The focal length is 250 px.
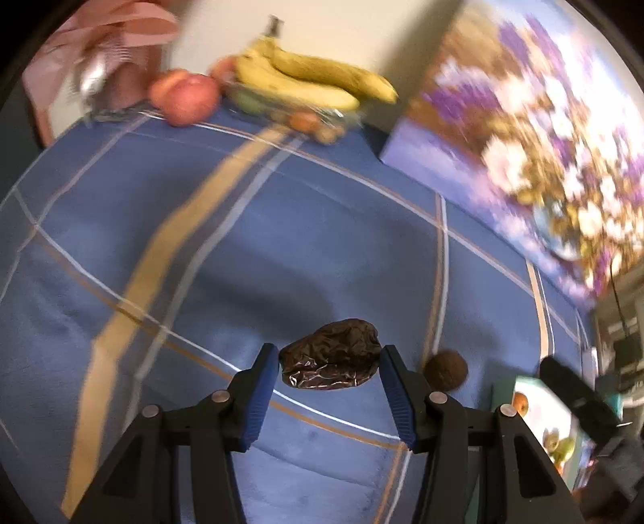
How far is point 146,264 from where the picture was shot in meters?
0.15

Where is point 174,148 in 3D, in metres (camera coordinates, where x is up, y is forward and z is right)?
(0.149, 0.206, -0.168)

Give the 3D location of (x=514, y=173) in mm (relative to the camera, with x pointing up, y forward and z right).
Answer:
(146, 232, 251)

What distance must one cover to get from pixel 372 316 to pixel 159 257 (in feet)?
0.56

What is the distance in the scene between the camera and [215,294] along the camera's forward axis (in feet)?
0.53

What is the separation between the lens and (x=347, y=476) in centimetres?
13.2

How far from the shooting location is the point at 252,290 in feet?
0.55

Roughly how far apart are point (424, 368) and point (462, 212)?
23.2cm

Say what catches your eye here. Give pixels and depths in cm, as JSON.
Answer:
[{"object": "wrinkled dark fruit", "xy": [331, 360], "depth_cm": 11.1}]

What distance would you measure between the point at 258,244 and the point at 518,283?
333mm

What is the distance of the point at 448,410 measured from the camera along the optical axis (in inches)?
2.53

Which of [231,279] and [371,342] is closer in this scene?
[371,342]

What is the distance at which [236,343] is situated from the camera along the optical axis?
151 mm

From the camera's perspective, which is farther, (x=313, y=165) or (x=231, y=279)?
(x=313, y=165)

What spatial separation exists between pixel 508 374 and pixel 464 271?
128mm

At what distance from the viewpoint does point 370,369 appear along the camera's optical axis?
115mm

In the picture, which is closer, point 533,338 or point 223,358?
point 223,358

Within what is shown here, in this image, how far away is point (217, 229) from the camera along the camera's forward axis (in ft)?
0.59
